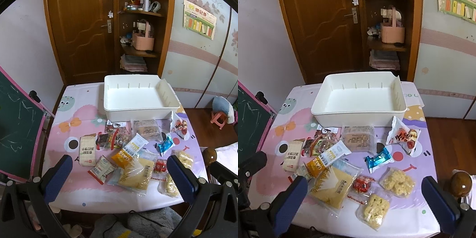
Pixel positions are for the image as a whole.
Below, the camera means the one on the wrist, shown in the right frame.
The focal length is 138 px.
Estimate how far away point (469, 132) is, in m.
1.21
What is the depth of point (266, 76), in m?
0.96
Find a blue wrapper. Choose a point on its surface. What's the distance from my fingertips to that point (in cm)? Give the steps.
Where the fingertips would meet: at (365, 174), depth ~ 12.9 cm
Blue wrapper: at (378, 158), depth ~ 38.8 cm
Ahead = object depth - fingertip depth = 38.8 - 12.9 = 25.9 cm
Right of the fingertips ~ 4.0 cm
Down from the fingertips ~ 2.6 cm
Straight-line distance = sqrt(ahead**2 + right**2 + down**2) = sqrt(25.9**2 + 4.0**2 + 2.6**2) = 26.3 cm
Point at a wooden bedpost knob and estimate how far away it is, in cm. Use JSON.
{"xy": [461, 184], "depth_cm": 42.1}
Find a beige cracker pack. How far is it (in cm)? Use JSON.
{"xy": [292, 154], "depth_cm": 42.9}
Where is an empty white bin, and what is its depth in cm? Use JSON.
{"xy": [354, 117], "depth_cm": 43.4}
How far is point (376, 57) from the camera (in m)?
1.16
